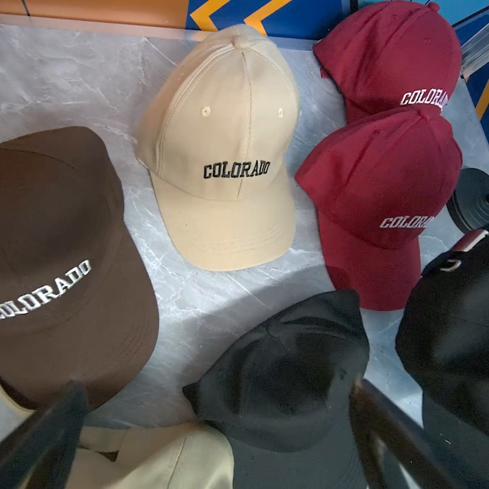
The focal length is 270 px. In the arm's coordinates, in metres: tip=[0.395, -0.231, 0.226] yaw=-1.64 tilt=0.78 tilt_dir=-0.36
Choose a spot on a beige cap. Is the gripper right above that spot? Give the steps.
Beige cap: at (218, 123)
Where the gripper would land: (165, 345)
Offset right in the image ≈ 0.032 m
Offset up in the image ≈ 0.194 m
Image right, in the arm's axes = (cos(yaw), sin(yaw)) = (cos(-1.64), sin(-1.64)) = (-0.069, -0.998)
Image up, in the arm's axes = (-sin(yaw), cos(yaw)) = (0.998, -0.069)
Move = offset right * image right + offset up * image up = 0.032 * (-0.069, -0.998) + 0.194 * (0.998, -0.069) = (0.191, -0.045) m
Goal = tip + move = (0.395, -0.231) + (0.191, -0.045) = (0.586, -0.276) m
Length of the move = sqrt(0.191^2 + (-0.045)^2) = 0.196 m
Lined up (within 0.02 m)? 0.196 >= 0.02, so no
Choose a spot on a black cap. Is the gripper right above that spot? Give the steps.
Black cap: at (273, 394)
Where the gripper would land: (165, 345)
Offset right in the image ≈ 0.087 m
Offset up in the image ≈ -0.035 m
Image right, in the arm's axes = (cos(yaw), sin(yaw)) = (cos(-1.64), sin(-1.64)) = (-0.069, -0.998)
Image up, in the arm's axes = (-sin(yaw), cos(yaw)) = (0.998, -0.069)
Move = offset right * image right + offset up * image up = 0.087 * (-0.069, -0.998) + (-0.035) * (0.998, -0.069) = (-0.041, -0.084) m
Goal = tip + move = (0.395, -0.231) + (-0.041, -0.084) = (0.354, -0.315) m
Length of the move = sqrt((-0.041)^2 + (-0.084)^2) = 0.093 m
Lined up (within 0.02 m)? 0.093 >= 0.02, so no
